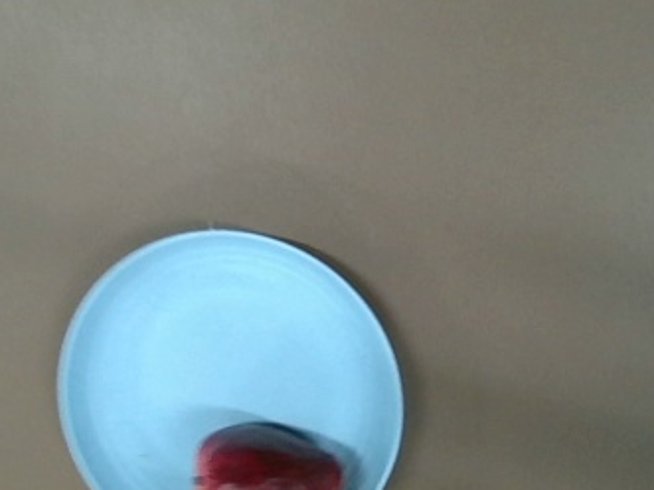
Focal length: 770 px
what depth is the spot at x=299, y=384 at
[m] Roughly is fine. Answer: 0.44 m.
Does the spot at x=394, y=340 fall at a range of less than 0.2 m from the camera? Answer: No.
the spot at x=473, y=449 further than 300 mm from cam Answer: Yes.
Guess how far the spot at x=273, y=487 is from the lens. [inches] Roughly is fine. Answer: 16 in.
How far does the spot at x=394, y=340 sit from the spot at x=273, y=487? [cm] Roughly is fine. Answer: 10 cm.
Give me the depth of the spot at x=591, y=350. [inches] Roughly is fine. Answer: 17 in.
